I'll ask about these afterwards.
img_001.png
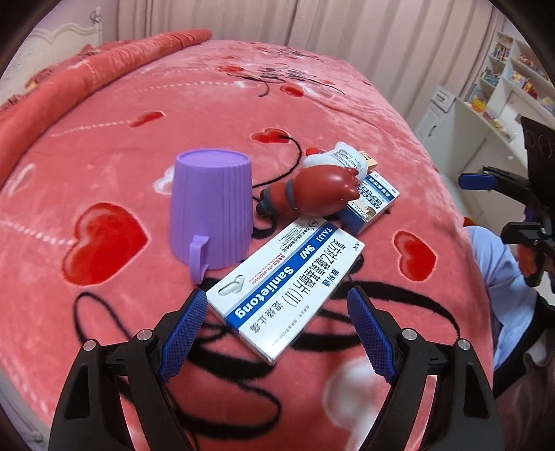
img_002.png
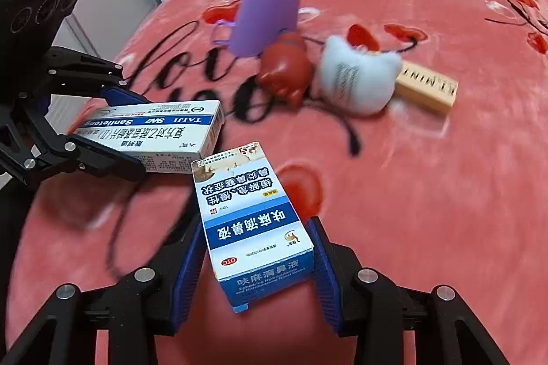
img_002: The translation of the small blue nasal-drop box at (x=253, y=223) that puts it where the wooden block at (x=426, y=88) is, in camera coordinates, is 0.114 meters right, 0.070 meters up and 0.047 meters forward.
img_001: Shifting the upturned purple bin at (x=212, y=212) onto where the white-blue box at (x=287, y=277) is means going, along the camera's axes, 0.049 meters right, 0.042 meters down and 0.001 meters back.
